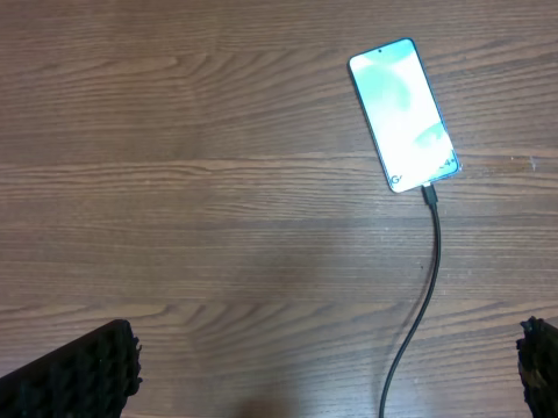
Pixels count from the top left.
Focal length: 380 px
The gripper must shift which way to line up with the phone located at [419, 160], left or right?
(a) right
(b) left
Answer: (a)
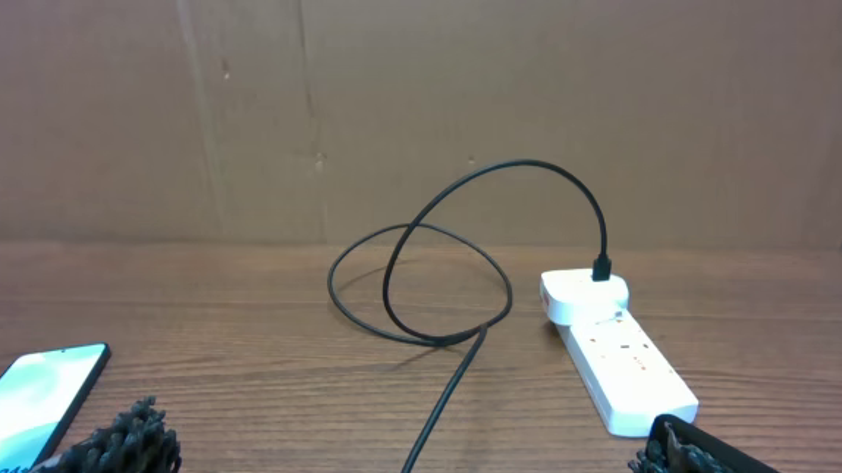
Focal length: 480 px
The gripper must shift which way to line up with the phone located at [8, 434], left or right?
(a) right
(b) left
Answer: (b)
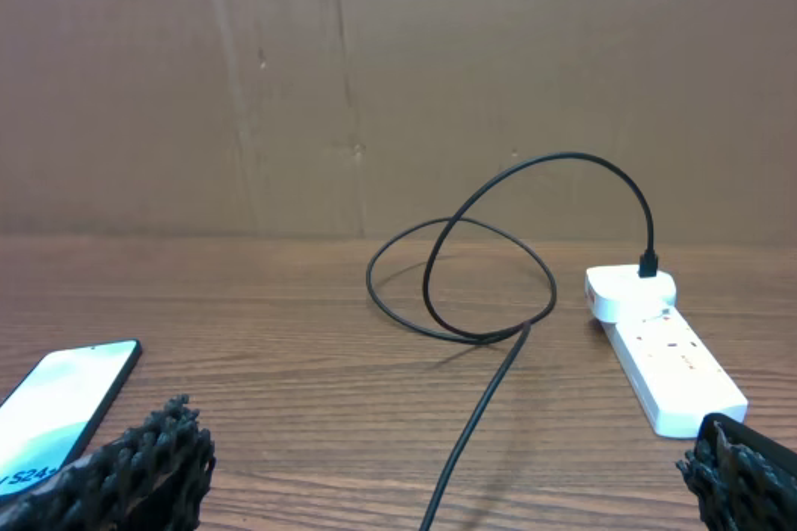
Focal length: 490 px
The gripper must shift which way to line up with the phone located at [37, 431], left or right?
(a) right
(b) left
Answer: (b)
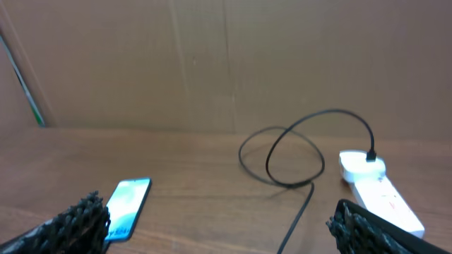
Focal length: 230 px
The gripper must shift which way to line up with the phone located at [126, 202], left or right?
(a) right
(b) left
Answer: (b)
